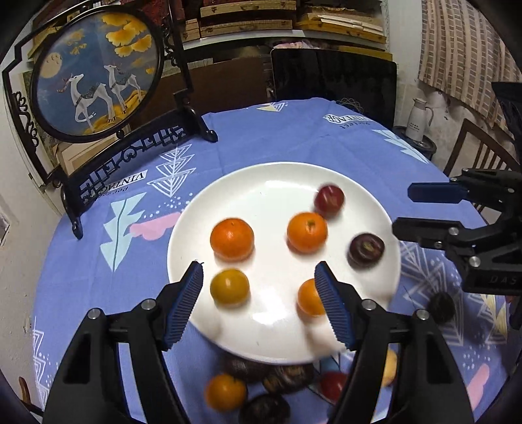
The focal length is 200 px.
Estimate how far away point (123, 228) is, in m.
0.277
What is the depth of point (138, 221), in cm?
28.3
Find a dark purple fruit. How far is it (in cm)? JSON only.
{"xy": [366, 249], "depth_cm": 18.6}
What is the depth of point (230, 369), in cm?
12.1
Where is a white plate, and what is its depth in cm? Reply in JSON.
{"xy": [261, 183], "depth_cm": 28.9}
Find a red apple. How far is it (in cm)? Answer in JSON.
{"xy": [330, 200], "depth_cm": 22.4}
